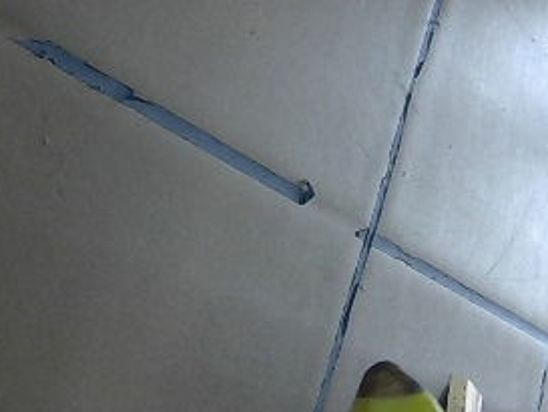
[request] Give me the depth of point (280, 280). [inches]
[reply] approximately 24.7 inches
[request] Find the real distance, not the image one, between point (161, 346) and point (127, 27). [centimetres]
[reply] approximately 18.7 centimetres
